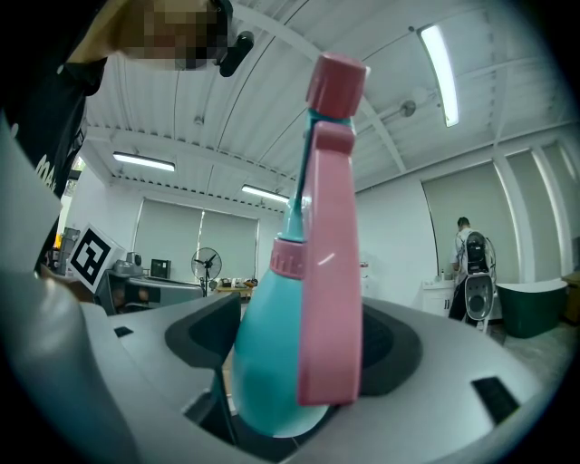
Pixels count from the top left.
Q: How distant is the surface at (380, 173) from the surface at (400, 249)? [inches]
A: approximately 59.0 inches
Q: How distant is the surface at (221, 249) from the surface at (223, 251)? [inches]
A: approximately 2.9 inches
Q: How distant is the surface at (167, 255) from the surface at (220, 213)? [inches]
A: approximately 74.4 inches
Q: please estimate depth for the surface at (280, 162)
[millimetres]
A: approximately 2280 millimetres
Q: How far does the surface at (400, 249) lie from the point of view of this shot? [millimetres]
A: approximately 2065 millimetres
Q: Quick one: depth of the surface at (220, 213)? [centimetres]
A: approximately 383.3 centimetres
